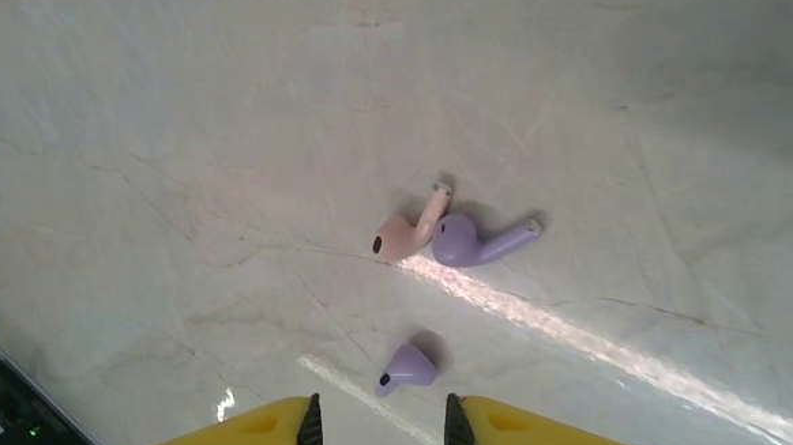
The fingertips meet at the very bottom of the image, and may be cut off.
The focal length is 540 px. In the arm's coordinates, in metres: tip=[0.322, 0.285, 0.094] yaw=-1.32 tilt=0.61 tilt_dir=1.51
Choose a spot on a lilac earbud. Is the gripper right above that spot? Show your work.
Lilac earbud: pixel (457, 248)
Spot straight below the gripper: (535, 274)
Offset right in the picture ≈ -0.022 m
Offset up in the picture ≈ 0.008 m
Picture right, in the arm's axes = (cos(yaw), sin(yaw)) = (cos(-1.32), sin(-1.32)) = (0.248, -0.969)
Picture up, in the arm's axes = (-sin(yaw), cos(yaw)) = (0.969, 0.248)
Move = offset right · picture right + offset up · picture up = -0.022 · (0.248, -0.969) + 0.008 · (0.969, 0.248) = (0.002, 0.023) m
Goal = tip + move = (0.322, 0.285) + (0.002, 0.023) = (0.324, 0.308) m
Length of the move = √(0.002² + 0.023²) = 0.023 m
Lined up (within 0.02 m)? 0.023 ≥ 0.02, so no
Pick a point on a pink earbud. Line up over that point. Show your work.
Pink earbud: pixel (399, 240)
Spot straight below the gripper: (535, 274)
Offset right in the picture ≈ -0.041 m
Offset up in the picture ≈ 0.008 m
Picture right, in the arm's axes = (cos(yaw), sin(yaw)) = (cos(-1.32), sin(-1.32)) = (0.248, -0.969)
Picture up, in the arm's axes = (-sin(yaw), cos(yaw)) = (0.969, 0.248)
Move = offset right · picture right + offset up · picture up = -0.041 · (0.248, -0.969) + 0.008 · (0.969, 0.248) = (-0.002, 0.042) m
Goal = tip + move = (0.322, 0.285) + (-0.002, 0.042) = (0.320, 0.327) m
Length of the move = √((-0.002)² + 0.042²) = 0.042 m
Lined up to begin with (within 0.02 m)? 0.042 ≥ 0.02, so no
